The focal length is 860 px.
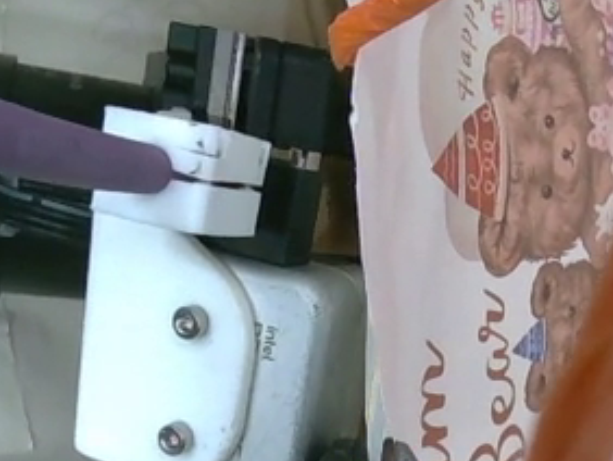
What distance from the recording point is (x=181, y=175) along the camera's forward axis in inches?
4.74

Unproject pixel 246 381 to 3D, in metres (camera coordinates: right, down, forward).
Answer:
(-0.010, 0.024, 0.136)

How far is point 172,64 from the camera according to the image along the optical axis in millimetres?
191

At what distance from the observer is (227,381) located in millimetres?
136

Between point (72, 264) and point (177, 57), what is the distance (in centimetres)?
5.4

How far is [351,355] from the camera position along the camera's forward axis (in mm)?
146

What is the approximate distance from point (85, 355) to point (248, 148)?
4.8 centimetres

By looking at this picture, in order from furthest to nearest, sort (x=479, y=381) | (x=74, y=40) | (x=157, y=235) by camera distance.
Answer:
(x=74, y=40), (x=479, y=381), (x=157, y=235)

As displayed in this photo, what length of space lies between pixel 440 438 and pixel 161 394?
0.049 meters

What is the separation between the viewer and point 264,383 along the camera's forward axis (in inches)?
5.39

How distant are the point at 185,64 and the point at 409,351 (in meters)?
0.085

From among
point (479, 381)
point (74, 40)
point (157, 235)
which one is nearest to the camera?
point (157, 235)

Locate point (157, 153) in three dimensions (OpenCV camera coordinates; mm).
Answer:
(-19, -10, 117)

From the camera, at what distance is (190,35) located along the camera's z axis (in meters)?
0.192

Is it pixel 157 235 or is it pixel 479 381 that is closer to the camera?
pixel 157 235

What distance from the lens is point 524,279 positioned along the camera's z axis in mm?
175

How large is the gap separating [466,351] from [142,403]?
5.9 cm

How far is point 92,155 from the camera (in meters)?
0.105

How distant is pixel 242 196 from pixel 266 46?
0.228 ft

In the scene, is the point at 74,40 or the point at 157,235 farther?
the point at 74,40

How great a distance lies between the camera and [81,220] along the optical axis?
20.2 centimetres

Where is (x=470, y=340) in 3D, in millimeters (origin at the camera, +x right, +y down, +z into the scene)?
(31, 21, 158)
